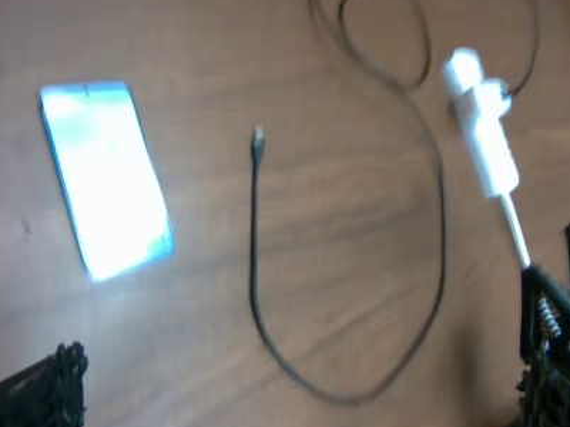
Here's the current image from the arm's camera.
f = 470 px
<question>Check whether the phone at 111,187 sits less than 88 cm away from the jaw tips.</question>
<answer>yes</answer>
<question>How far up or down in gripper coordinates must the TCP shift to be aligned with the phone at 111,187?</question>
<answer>8.2 cm down</answer>
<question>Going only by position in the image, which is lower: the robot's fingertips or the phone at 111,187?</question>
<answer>the robot's fingertips</answer>
